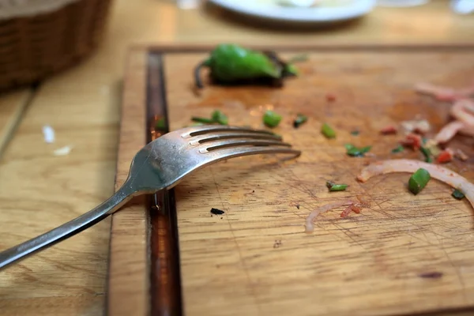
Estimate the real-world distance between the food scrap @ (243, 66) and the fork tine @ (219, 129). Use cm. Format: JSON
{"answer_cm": 7.6}
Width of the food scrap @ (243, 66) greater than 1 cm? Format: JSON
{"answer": true}
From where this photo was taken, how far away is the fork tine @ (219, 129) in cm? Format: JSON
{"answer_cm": 33.0}
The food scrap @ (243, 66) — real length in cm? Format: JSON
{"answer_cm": 5.8}
